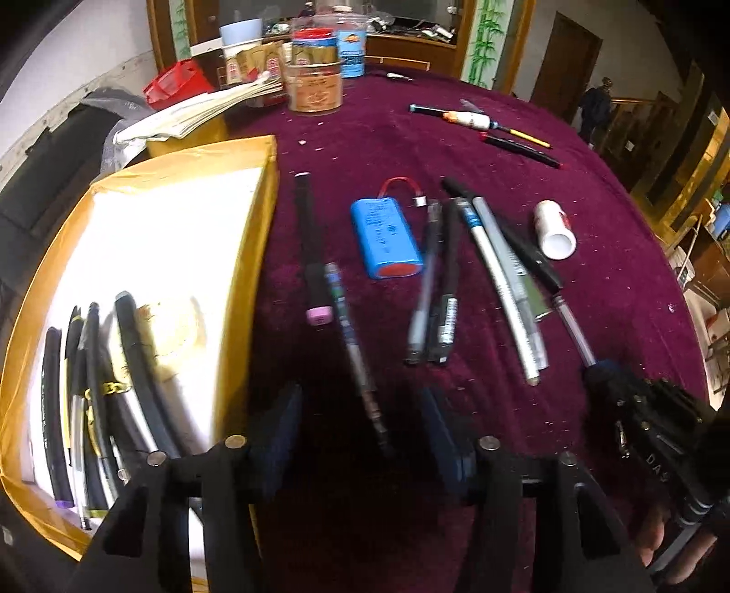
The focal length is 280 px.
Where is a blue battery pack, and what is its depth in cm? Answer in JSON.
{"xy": [386, 236], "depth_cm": 18.1}
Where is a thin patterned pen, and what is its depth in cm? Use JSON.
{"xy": [353, 347], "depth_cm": 15.6}
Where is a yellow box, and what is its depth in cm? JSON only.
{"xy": [219, 154], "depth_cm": 20.6}
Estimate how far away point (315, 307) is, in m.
0.158
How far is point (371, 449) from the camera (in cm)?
13.1
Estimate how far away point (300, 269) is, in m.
0.182
